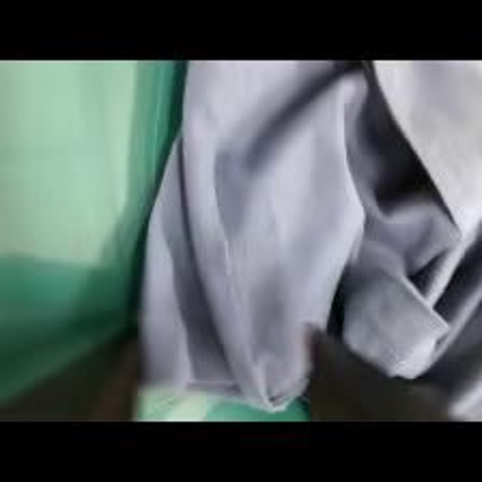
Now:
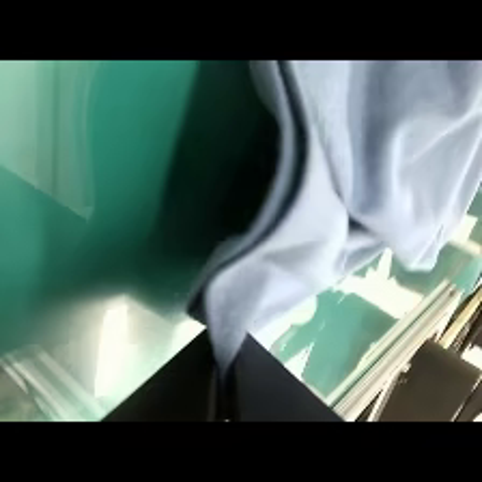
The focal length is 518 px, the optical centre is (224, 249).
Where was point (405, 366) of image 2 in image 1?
out of view
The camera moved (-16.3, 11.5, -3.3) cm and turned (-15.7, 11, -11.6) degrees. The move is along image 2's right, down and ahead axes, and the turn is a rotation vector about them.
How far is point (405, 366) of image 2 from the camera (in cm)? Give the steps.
Match in image 1: out of view, so can't triangulate
Depth ≈ 57.8 cm
